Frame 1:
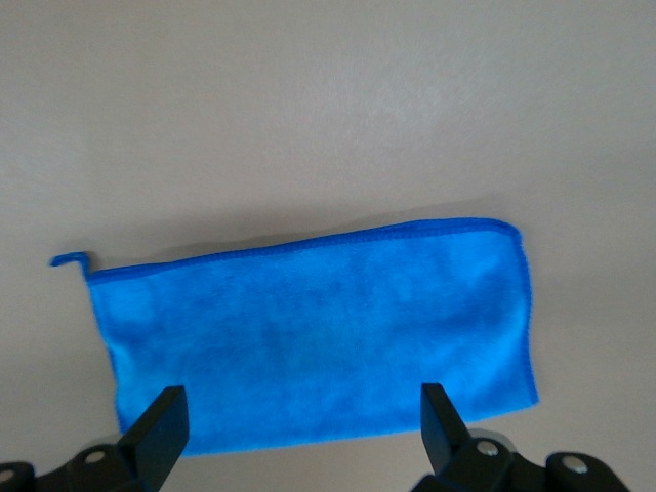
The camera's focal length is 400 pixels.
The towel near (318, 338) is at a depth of 0.250m.
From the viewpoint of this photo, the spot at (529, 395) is 0.255m away.
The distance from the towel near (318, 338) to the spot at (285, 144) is 0.121m.
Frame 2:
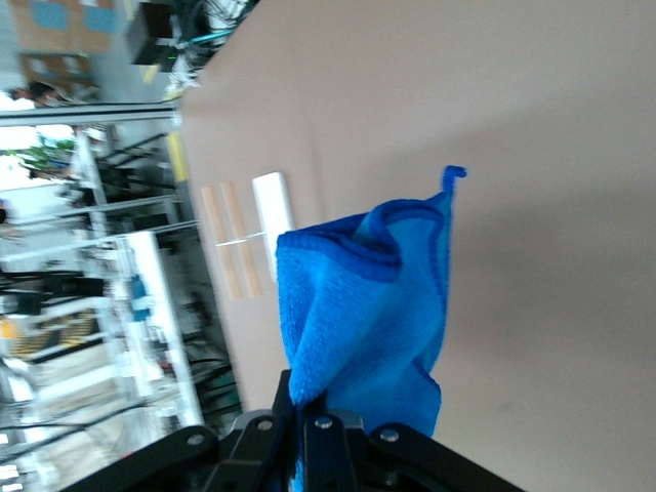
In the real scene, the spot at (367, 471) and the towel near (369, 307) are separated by 0.049m, point to point.
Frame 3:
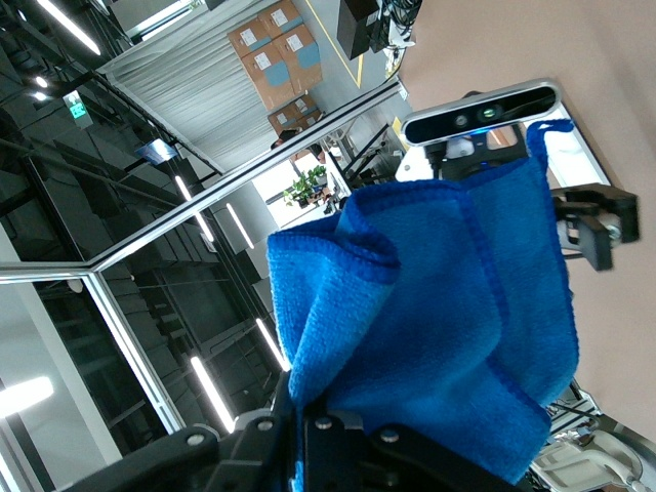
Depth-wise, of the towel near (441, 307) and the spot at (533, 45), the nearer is the towel near (441, 307).
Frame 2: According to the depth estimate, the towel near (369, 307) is 0.134m from the camera.
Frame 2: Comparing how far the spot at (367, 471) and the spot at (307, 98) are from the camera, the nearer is the spot at (367, 471).
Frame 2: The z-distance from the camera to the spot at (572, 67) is 0.357m.
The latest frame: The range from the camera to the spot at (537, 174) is 0.184m.
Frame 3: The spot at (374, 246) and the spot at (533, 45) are 0.698m apart.
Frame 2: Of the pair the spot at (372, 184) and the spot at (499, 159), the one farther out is the spot at (372, 184).
